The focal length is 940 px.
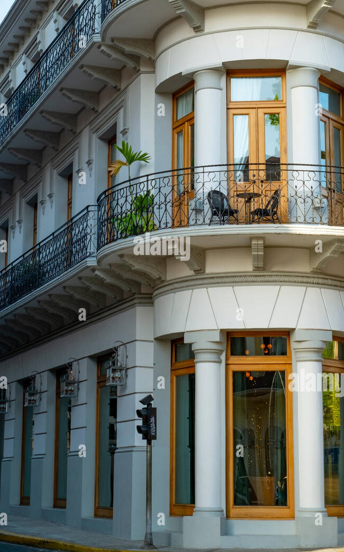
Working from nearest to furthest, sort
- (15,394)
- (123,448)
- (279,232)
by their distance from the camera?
(279,232)
(123,448)
(15,394)

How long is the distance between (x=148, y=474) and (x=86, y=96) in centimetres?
873

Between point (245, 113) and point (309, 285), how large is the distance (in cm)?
310

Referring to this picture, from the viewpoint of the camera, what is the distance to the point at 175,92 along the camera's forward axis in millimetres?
17110

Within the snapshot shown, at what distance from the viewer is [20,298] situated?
72.4 feet

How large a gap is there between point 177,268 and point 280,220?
6.83ft

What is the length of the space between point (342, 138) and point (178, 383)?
5.24 meters

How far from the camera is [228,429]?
1529 cm

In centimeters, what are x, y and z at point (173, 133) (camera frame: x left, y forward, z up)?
(-3, 1714, 260)

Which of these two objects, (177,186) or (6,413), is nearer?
(177,186)

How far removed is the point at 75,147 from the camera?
829 inches

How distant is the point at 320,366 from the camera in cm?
1517

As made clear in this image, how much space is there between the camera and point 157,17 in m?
16.2

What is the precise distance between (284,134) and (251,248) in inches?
82.9

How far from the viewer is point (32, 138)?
72.8ft

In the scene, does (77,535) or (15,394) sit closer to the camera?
(77,535)

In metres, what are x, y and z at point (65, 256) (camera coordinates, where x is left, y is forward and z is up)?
(2.21, 19.49, 0.40)

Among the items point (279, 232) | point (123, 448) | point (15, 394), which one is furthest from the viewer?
point (15, 394)

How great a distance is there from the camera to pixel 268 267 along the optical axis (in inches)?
598

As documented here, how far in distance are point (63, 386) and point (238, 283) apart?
21.1 ft

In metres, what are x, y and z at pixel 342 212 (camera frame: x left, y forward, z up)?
(-2.83, 15.65, 1.06)

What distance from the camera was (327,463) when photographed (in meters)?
15.6

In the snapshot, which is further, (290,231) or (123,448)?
(123,448)
